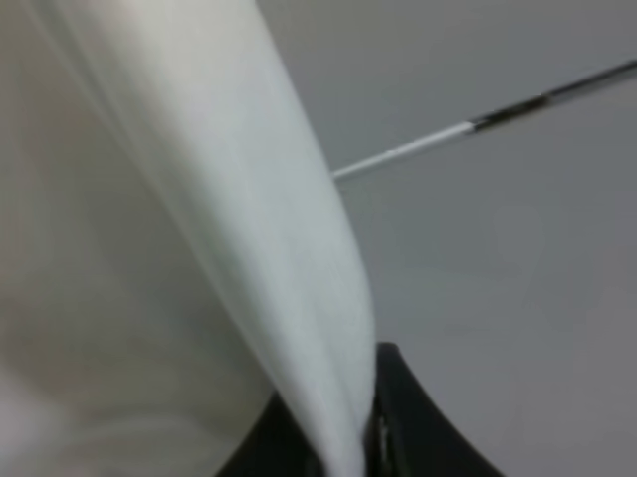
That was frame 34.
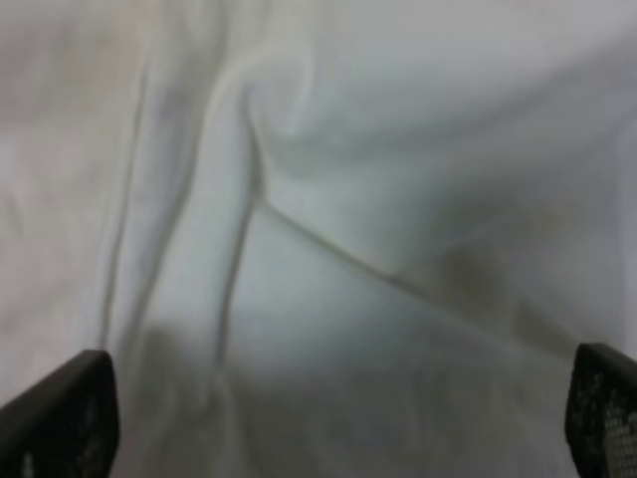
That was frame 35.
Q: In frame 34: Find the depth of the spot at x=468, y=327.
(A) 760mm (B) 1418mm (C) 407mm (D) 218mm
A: C
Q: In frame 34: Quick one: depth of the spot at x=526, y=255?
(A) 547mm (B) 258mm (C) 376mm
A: C
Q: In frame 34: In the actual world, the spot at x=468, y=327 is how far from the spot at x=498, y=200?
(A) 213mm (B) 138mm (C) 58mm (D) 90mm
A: D
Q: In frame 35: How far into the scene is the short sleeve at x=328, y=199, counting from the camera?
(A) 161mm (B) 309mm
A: A
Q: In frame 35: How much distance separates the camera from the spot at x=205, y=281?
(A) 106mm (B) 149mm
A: B
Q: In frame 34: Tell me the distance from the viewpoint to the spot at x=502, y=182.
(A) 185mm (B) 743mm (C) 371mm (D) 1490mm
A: C
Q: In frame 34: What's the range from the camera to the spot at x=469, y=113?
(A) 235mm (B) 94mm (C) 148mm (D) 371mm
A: D
